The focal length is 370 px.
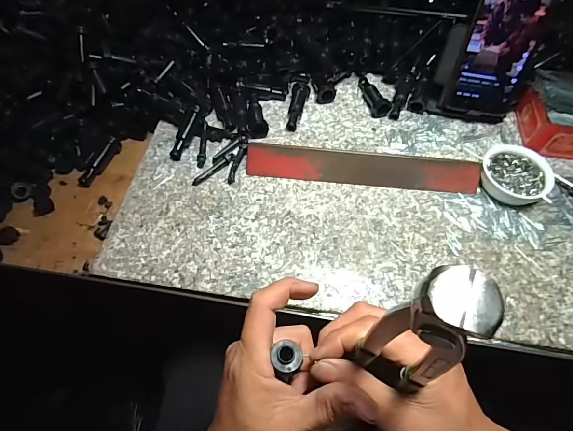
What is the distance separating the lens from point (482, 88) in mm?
456

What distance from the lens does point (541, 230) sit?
1.313 ft

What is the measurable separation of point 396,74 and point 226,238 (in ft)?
1.08

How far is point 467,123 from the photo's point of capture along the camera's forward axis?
1.594 ft

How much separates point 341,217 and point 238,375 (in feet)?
0.75

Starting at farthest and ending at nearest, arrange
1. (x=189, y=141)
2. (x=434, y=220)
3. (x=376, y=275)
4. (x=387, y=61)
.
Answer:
(x=387, y=61), (x=189, y=141), (x=434, y=220), (x=376, y=275)

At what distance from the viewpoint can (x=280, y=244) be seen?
15.07 inches

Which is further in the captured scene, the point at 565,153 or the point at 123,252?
the point at 565,153

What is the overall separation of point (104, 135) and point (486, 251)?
0.47 m

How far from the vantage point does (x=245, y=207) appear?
406 mm

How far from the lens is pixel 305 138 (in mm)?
463

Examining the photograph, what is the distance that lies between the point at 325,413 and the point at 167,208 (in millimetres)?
275

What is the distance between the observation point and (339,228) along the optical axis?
39.5 cm

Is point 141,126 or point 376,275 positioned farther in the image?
point 141,126

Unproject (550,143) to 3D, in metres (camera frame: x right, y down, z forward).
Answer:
(0.313, -0.085, 0.442)

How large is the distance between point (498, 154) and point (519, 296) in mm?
167

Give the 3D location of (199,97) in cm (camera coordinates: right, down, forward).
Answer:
(-11.2, -15.2, 48.0)

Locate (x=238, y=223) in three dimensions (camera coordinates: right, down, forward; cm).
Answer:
(-5.1, 0.8, 39.4)

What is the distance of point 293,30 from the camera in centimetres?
50.9

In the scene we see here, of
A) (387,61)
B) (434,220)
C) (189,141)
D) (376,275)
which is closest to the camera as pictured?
(376,275)

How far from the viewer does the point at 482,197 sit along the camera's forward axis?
1.382ft

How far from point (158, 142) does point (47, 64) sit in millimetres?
159

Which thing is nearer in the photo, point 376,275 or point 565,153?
point 376,275
